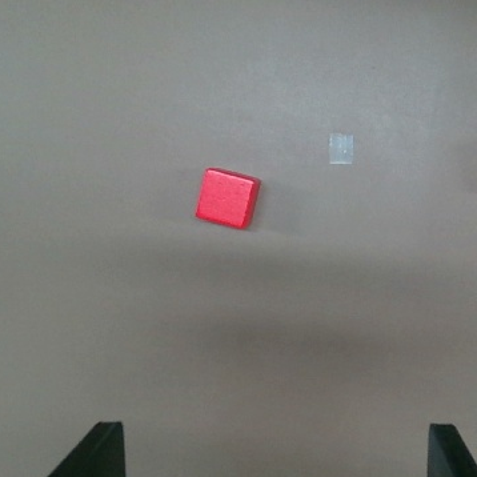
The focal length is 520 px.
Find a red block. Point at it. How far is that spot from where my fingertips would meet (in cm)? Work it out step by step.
Where the fingertips would meet: at (278, 435), depth ~ 16.4 cm
Red block: at (228, 193), depth ~ 48.3 cm
Ahead = object depth - fingertip depth = 48.3 - 16.4 = 31.9 cm
Right of the fingertips ~ -6.6 cm
Down from the fingertips ~ -10.6 cm
Distance = sqrt(ahead**2 + right**2 + down**2) = sqrt(31.9**2 + (-6.6)**2 + (-10.6)**2) = 34.3 cm
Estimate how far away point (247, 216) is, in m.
0.495
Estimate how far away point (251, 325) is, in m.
0.555
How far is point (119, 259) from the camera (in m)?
0.545
